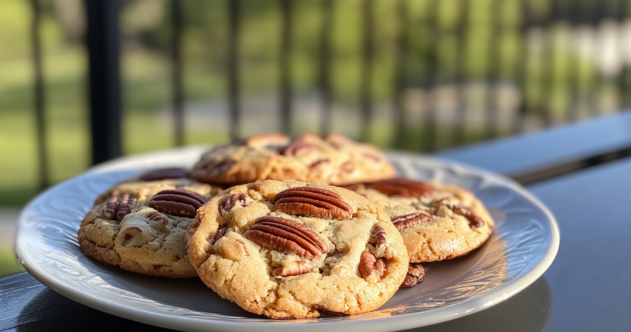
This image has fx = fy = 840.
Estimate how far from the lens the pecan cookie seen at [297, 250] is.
0.296 m.
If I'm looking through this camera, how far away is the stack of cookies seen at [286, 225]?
0.300 m.
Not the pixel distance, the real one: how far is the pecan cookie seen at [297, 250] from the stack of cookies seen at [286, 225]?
0.010 m.
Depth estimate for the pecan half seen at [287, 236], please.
0.296 m.
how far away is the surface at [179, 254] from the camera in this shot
0.313 m.
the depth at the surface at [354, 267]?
0.295 m.
